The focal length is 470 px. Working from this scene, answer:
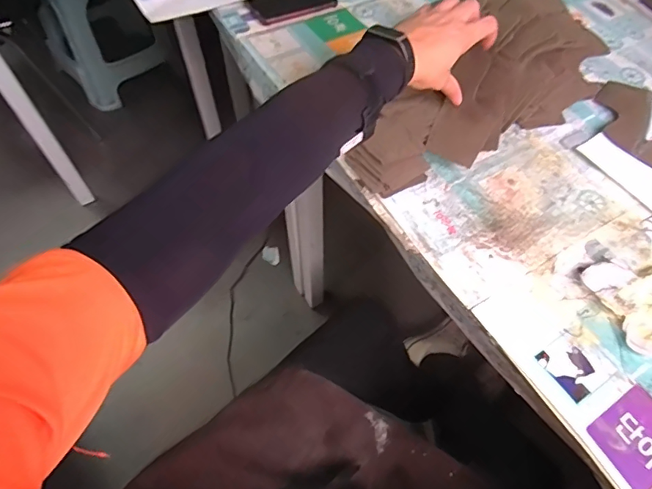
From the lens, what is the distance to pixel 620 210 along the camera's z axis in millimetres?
568

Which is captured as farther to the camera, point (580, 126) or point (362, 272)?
point (362, 272)

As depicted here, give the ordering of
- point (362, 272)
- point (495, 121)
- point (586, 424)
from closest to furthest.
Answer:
point (586, 424)
point (495, 121)
point (362, 272)

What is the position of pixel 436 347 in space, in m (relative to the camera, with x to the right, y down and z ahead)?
(0.261, 0.243, 1.079)

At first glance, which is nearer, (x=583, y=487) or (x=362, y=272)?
(x=583, y=487)

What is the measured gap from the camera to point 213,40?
122.4cm

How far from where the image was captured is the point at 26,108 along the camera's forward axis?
1663 millimetres

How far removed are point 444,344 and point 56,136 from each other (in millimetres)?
1529

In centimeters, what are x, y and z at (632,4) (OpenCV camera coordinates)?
(58.4, -45.7, 84.5)

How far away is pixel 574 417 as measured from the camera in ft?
1.387

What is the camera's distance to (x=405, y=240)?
54.9cm

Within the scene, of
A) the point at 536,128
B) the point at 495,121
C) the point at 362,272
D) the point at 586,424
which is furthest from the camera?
the point at 362,272

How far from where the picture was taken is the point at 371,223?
1.207 m

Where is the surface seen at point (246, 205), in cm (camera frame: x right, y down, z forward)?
(-6.1, -3.0, 38.5)

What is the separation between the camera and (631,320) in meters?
0.471

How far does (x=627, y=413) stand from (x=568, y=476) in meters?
0.249

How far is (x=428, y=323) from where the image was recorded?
3.900 ft

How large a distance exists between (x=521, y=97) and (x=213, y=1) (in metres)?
0.537

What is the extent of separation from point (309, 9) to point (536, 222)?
52.1 cm

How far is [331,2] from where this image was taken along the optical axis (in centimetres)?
81.9

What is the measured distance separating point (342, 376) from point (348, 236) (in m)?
0.550

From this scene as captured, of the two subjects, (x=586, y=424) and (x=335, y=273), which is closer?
(x=586, y=424)

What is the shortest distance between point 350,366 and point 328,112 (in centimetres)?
42.9
